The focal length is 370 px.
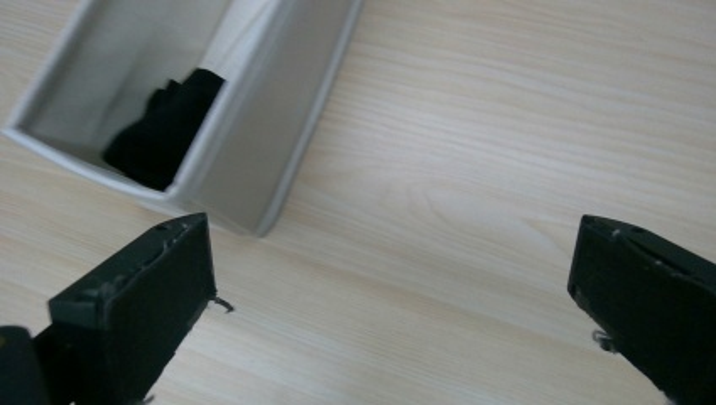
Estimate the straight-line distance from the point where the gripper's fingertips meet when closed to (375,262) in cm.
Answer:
14.1

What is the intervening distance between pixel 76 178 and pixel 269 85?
0.190 meters

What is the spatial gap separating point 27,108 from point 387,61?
0.740ft

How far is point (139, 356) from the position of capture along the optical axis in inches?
2.46

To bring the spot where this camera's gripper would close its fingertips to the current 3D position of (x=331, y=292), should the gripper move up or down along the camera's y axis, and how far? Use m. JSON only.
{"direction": "down", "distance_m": 0.054}

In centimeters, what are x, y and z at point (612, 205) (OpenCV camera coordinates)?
(17.3, 0.2, 24.7)

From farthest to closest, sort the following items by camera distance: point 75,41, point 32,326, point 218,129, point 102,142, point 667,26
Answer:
point 667,26, point 32,326, point 102,142, point 75,41, point 218,129

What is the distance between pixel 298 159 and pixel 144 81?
11.5 centimetres

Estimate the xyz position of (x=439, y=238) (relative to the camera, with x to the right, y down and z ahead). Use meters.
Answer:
(0.056, 0.025, 0.250)

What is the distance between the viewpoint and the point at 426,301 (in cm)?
24.0

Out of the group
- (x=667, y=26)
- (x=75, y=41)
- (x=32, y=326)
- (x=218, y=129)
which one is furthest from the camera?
(x=667, y=26)

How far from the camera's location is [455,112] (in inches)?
10.79

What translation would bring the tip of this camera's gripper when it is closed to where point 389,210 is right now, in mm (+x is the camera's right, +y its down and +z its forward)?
(13, -1, 145)

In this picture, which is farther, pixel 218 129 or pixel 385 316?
pixel 385 316

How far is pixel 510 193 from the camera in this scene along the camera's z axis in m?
0.254

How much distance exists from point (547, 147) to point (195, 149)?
0.231 metres

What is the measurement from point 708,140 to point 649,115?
0.040 metres

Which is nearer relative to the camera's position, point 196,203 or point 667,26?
point 196,203

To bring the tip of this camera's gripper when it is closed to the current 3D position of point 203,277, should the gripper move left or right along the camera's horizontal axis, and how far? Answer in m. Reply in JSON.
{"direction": "left", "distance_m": 0.044}

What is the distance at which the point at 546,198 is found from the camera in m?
0.252

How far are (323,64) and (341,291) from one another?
16.4 cm

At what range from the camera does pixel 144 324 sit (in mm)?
64

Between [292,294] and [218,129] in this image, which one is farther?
[292,294]

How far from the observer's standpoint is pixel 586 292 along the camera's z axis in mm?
83

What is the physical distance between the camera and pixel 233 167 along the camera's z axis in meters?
0.195

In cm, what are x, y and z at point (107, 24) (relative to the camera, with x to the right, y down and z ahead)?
(-14.3, -10.2, 20.9)

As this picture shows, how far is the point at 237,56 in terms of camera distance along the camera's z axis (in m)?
0.290
